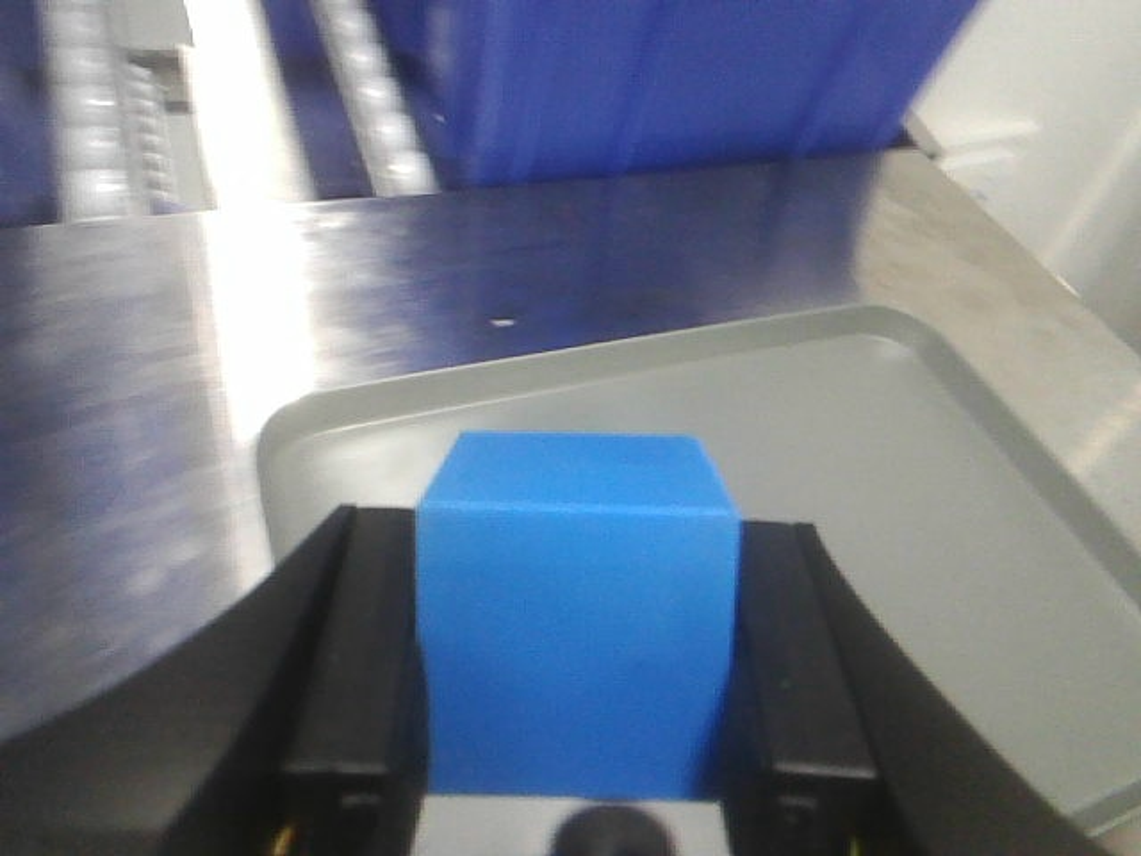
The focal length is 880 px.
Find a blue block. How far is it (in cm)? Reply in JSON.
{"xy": [574, 616], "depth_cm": 9.6}
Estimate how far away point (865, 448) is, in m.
0.412
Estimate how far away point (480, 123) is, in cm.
48.1
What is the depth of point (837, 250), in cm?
52.6
